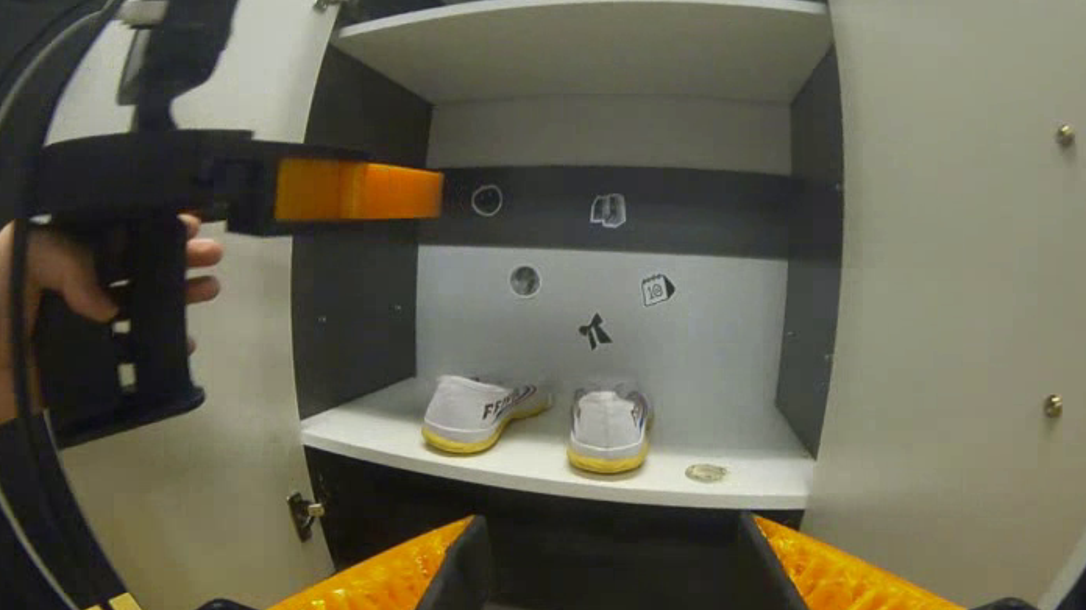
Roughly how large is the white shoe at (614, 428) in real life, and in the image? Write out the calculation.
Real size ≈ 6.0 cm
Edges: (573, 424), (649, 433)
Size in the image = √((649 − 573)² + (433 − 424)²) = 77 px
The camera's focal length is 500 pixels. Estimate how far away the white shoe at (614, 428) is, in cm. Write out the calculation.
Distance = focal length × real size / size in the image = 500 × 6.0 / 77 = 39.0 cm
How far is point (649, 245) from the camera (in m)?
0.610
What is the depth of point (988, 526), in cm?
13.7
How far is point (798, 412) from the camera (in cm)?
49.8
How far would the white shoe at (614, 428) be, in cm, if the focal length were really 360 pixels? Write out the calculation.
Distance = focal length × real size / size in the image = 360 × 6.0 / 77 = 28.1 cm
